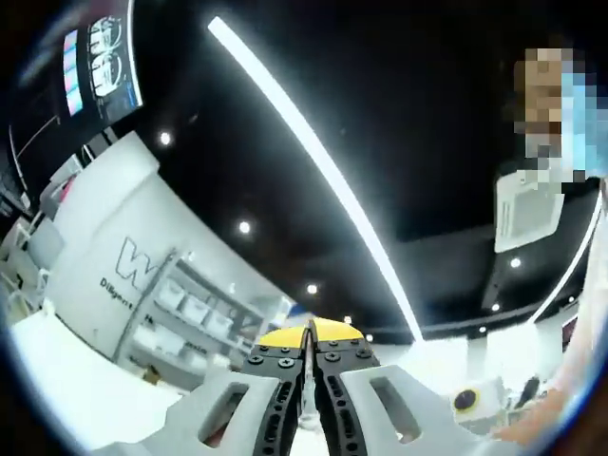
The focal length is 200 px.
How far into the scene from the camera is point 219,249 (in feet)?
9.639

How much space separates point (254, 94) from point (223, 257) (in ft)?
7.774

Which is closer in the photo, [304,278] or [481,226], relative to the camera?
[481,226]

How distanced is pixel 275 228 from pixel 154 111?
8.454 feet

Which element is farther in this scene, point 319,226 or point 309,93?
point 319,226

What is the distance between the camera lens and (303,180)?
2379 millimetres

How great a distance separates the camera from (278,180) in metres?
2.431

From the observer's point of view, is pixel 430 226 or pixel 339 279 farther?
pixel 339 279

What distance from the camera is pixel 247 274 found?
3285 millimetres

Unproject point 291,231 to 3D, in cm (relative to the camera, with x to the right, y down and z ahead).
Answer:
(-24.9, 6.0, 301.7)

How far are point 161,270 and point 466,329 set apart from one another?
23.551 ft

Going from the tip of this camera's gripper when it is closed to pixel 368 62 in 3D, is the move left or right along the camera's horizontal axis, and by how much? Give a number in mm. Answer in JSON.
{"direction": "right", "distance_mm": 558}

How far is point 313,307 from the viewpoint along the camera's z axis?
453.4cm

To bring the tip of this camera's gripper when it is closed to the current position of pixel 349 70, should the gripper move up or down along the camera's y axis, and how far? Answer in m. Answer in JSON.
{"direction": "up", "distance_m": 1.518}

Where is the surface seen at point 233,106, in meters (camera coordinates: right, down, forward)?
(-0.807, -1.303, 1.795)

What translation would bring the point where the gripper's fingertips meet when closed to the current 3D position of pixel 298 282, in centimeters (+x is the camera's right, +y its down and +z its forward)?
(-17.8, 105.8, 381.6)

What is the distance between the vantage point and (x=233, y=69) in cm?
144.4

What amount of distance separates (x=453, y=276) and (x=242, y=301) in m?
3.405

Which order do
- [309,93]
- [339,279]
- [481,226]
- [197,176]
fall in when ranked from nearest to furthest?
[309,93], [481,226], [197,176], [339,279]

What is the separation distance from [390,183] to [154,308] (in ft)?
10.962

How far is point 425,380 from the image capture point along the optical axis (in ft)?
11.434

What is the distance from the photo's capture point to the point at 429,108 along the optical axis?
4.806 feet

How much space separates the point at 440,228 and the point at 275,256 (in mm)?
2708

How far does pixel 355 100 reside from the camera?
1.662 meters

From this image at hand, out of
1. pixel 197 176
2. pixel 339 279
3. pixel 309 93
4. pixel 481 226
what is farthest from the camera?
pixel 339 279

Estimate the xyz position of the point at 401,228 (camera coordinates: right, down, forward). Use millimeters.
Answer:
(1280, 16, 2553)

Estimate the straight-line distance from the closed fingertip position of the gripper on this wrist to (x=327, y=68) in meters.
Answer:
2.065
